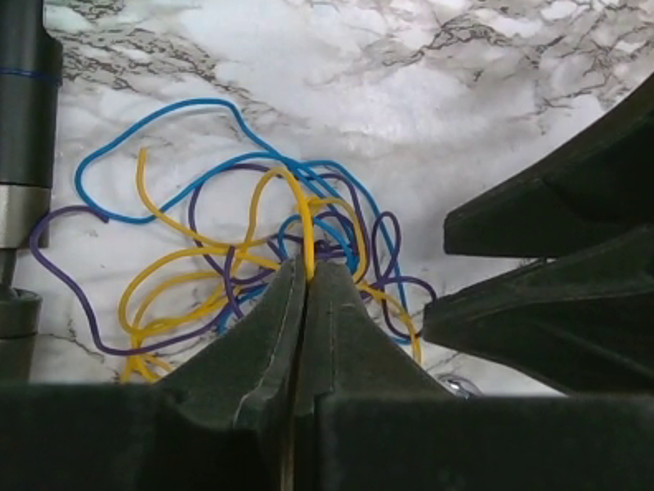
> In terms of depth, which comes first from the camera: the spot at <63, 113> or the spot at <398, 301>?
the spot at <63, 113>
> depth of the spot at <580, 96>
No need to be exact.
0.31 metres
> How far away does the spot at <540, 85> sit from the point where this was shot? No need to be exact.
0.30 metres
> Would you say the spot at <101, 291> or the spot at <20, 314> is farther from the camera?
the spot at <101, 291>
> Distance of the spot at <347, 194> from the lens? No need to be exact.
0.25 metres
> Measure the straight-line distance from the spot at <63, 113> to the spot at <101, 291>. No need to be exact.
0.06 metres
